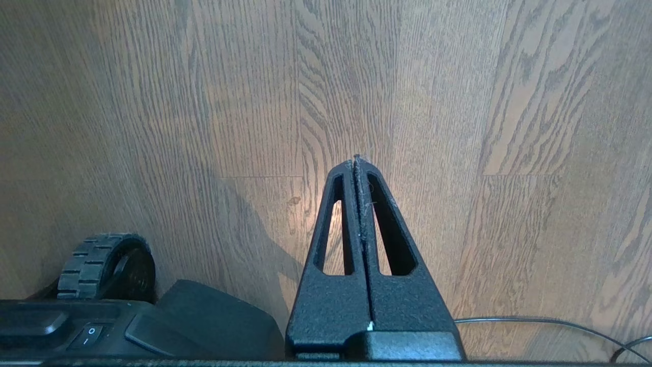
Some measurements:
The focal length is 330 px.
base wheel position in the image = (104, 265)
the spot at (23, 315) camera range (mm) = 337
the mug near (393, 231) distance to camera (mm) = not in the image
